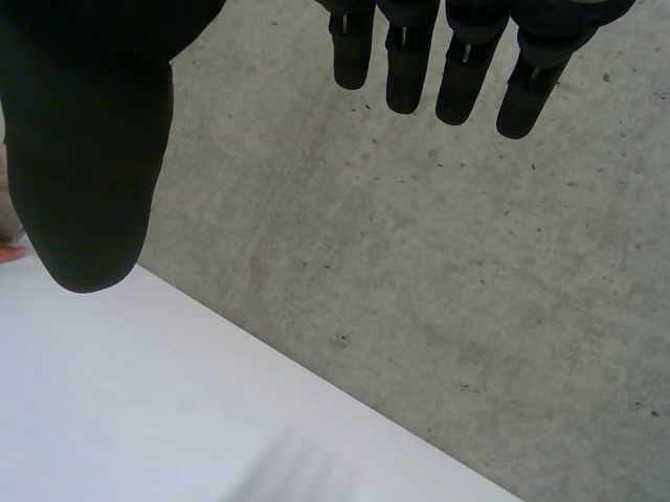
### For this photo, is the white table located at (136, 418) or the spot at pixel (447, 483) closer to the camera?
The white table located at (136, 418) is in front.

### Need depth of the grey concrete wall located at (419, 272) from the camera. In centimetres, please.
It's 63.8 centimetres away.

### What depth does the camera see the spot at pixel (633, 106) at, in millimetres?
Maybe 557 millimetres.

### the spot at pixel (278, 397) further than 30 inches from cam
no

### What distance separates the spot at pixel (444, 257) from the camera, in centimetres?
62.8 centimetres or so.

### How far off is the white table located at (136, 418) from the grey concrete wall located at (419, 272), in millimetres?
425 millimetres

